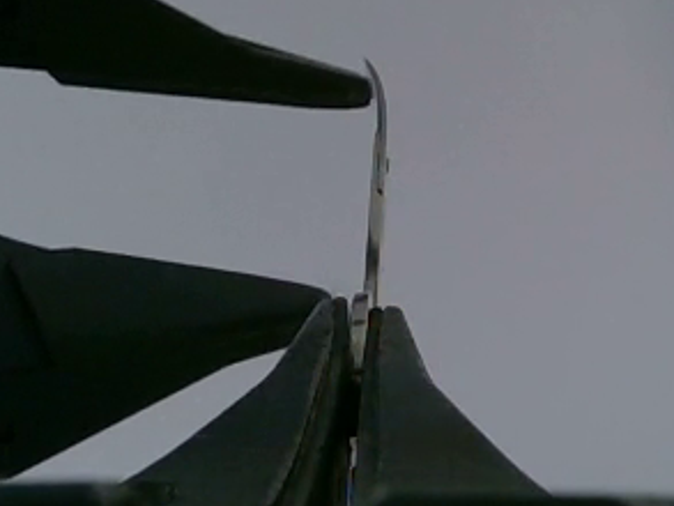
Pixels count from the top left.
### Can you estimate how far pixel <284, 267> is from pixel <332, 196>, in centimetres?
Best guess: 6 centimetres.

### Distance of pixel <491, 40> from the lens, in centimetres?
Estimated at 57 centimetres.

### Compute the norm of the vector from pixel <500, 224> to pixel <491, 40>. In centimetres, please.
It's about 13 centimetres.

### I need to know: is pixel <523, 157> over 30 centimetres from the camera?
Yes.

